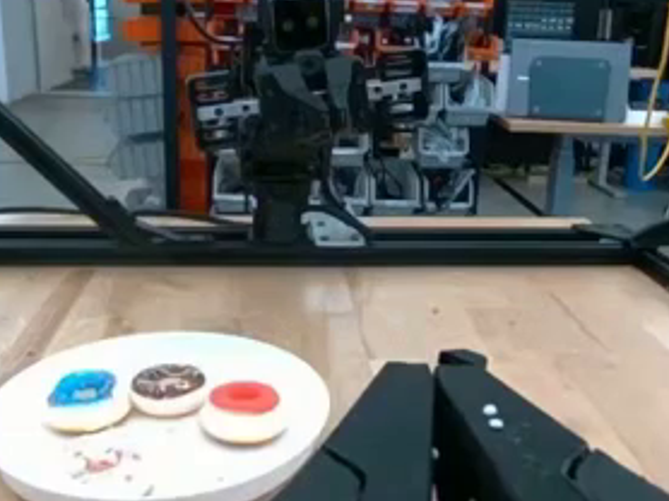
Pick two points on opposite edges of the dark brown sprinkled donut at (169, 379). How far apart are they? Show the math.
Real size ≈ 4.4 cm
Opposite edges: (133, 381), (203, 381)
Apparent size = 203 - 133 = 70 px
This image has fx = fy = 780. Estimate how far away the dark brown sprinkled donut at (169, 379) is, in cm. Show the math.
Distance from the camera = focal length × real size / apparent size = 780 × 4.4 / 70 = 49.0 cm
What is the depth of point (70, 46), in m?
4.357
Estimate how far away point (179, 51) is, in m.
2.364
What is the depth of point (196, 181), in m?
2.433
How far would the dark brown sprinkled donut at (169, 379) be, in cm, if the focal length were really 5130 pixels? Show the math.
Distance from the camera = focal length × real size / apparent size = 5130 × 4.4 / 70 = 322.5 cm
